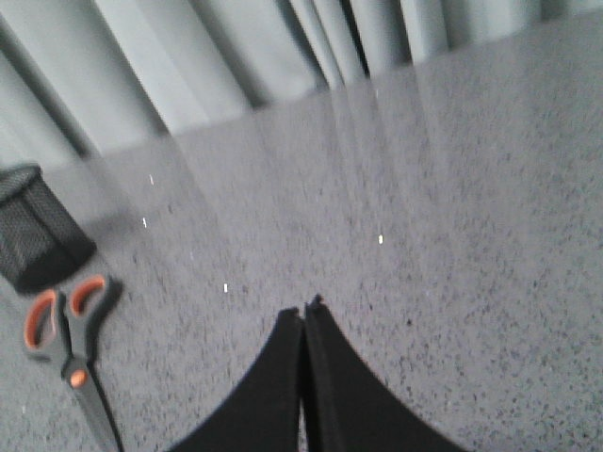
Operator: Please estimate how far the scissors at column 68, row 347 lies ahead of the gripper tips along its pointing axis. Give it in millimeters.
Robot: Something like 190 mm.
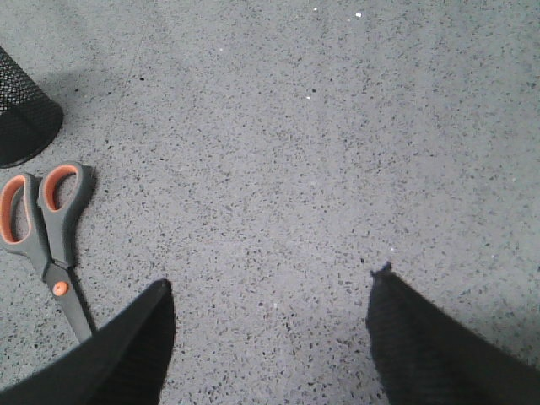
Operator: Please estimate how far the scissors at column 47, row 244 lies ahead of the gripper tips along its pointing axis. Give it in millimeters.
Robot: Something like 177 mm.
